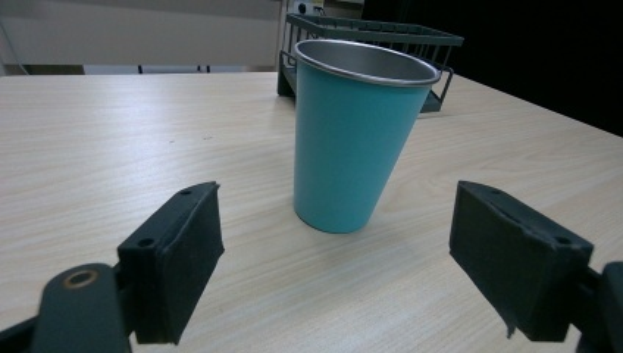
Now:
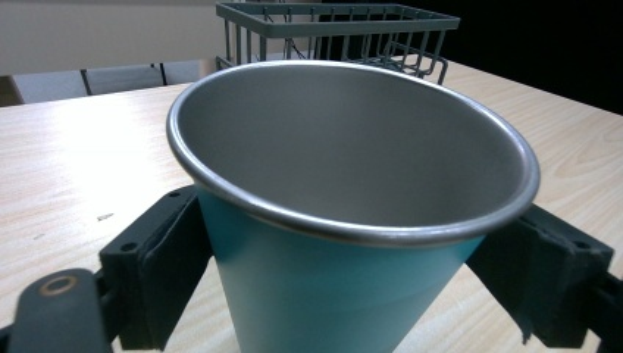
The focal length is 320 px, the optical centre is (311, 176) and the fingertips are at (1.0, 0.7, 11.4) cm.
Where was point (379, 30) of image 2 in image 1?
[402, 40]
